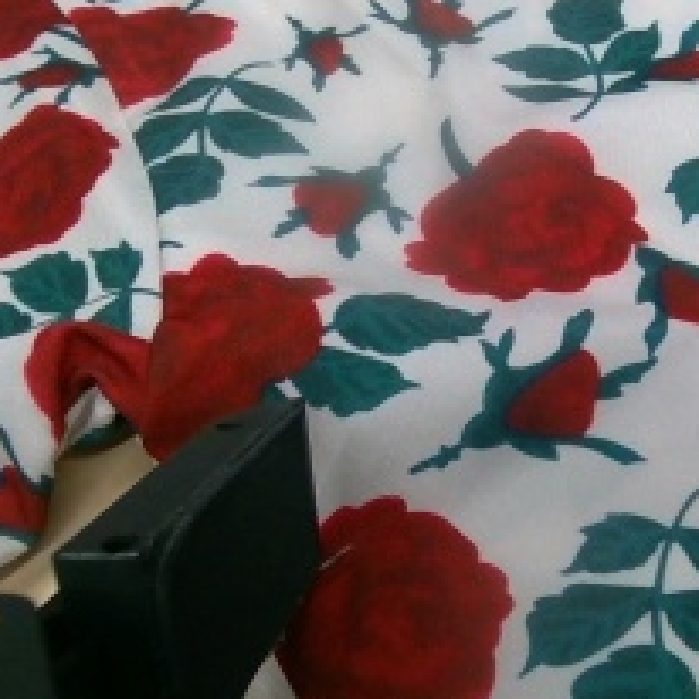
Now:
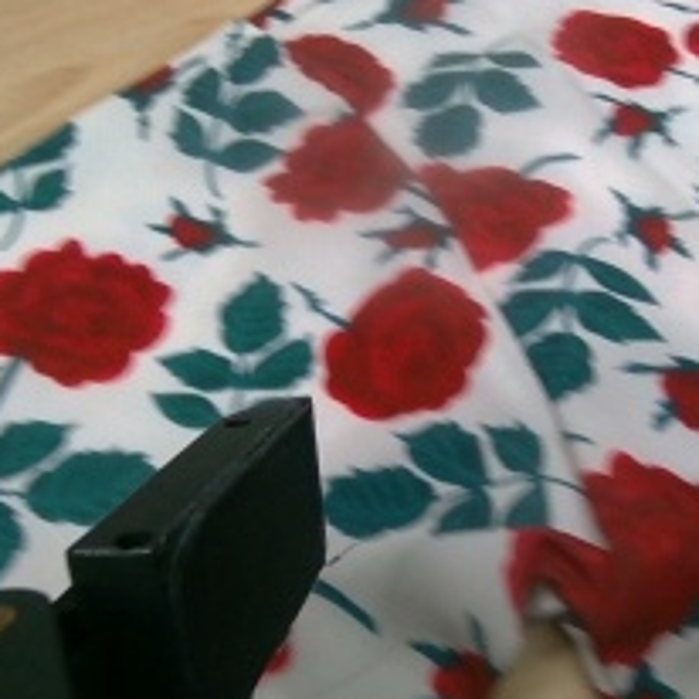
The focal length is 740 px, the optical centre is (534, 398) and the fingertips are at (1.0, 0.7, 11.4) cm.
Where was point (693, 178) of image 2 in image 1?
out of view
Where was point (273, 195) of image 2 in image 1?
out of view
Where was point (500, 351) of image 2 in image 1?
[121, 177]
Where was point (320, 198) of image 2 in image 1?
out of view
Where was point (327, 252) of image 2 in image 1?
out of view
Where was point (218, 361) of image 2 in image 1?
out of view
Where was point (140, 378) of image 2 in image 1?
out of view
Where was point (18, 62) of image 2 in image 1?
out of view
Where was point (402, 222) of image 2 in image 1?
[40, 63]
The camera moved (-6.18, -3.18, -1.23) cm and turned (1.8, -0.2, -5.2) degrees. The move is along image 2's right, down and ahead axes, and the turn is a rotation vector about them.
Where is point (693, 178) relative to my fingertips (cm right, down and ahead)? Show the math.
Match in image 1: out of view, so can't triangulate
Depth by eye ≈ 17.0 cm
Right of the camera = (x - centre x) · depth / focal length = (693 - 534) · 17.0 / 740 = 3.7 cm
Down from the camera = (y - centre y) · depth / focal length = (178 - 398) · 17.0 / 740 = -5.1 cm
From the fingertips = (right, down, depth) - fingertips = (3.7, -5.1, 17.0) - (1.0, 0.7, 11.4) = (2.7, -5.8, 5.6) cm
Would the fingertips close on that exact spot? no
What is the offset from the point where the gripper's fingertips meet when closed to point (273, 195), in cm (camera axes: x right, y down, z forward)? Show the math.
Match in image 1: out of view, so can't triangulate
Depth by eye ≈ 16.6 cm
Right of the camera = (x - centre x) · depth / focal length = (273 - 534) · 16.6 / 740 = -5.9 cm
Down from the camera = (y - centre y) · depth / focal length = (195 - 398) · 16.6 / 740 = -4.6 cm
From the fingertips = (right, down, depth) - fingertips = (-5.9, -4.6, 16.6) - (1.0, 0.7, 11.4) = (-6.9, -5.3, 5.2) cm
Would the fingertips close on that exact spot? no
